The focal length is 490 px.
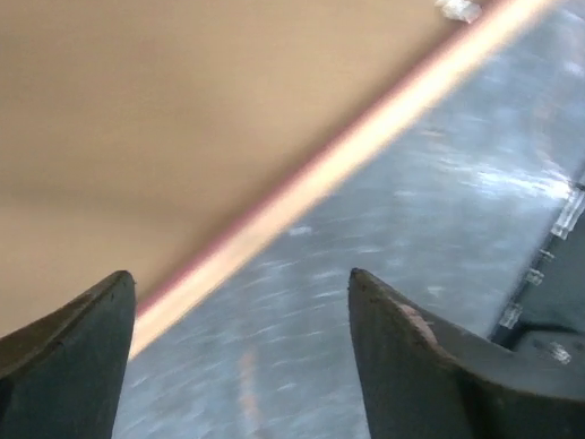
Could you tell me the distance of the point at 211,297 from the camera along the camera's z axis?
251 millimetres

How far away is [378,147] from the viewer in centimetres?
24.2

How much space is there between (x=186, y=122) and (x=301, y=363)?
0.17 metres

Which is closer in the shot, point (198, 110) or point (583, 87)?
point (198, 110)

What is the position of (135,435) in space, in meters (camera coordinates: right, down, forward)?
(-0.093, 0.127, 0.279)

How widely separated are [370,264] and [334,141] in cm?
8.3

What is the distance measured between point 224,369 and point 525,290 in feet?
0.66

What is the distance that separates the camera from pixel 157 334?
0.813 ft

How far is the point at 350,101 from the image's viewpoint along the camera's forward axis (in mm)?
218

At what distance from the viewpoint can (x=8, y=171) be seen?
7.23 inches

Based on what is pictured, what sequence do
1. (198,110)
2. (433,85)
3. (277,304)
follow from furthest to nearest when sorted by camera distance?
1. (277,304)
2. (433,85)
3. (198,110)

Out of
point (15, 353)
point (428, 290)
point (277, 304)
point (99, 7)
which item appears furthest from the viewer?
point (428, 290)

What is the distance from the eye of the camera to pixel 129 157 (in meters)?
0.20

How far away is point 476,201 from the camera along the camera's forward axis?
282 mm

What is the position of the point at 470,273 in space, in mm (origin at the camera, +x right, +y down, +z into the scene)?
(106, 33, 307)

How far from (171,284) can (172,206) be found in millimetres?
41

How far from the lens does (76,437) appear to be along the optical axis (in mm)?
92

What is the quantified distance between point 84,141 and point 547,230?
0.27 metres

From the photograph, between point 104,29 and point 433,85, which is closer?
point 104,29

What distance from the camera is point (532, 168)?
0.933 ft

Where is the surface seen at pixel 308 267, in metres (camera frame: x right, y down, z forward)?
(0.008, 0.026, 0.263)

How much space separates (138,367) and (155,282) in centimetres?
6.2

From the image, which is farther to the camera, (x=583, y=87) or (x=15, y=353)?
(x=583, y=87)
